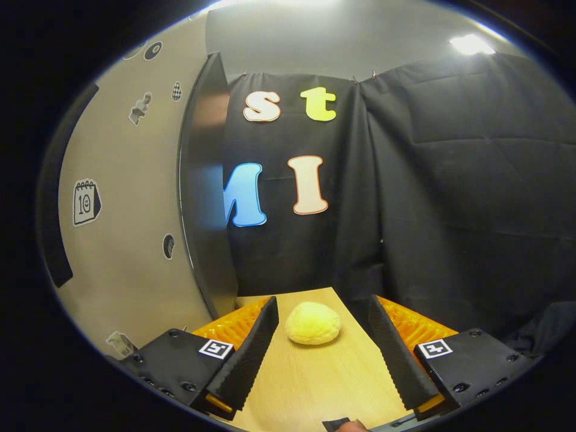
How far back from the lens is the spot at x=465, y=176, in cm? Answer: 42.3
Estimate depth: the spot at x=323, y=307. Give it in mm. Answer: 478
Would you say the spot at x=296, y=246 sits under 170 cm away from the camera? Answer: yes
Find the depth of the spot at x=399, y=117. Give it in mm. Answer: 638
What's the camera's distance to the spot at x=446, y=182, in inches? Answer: 19.5
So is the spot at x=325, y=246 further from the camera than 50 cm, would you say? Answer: yes
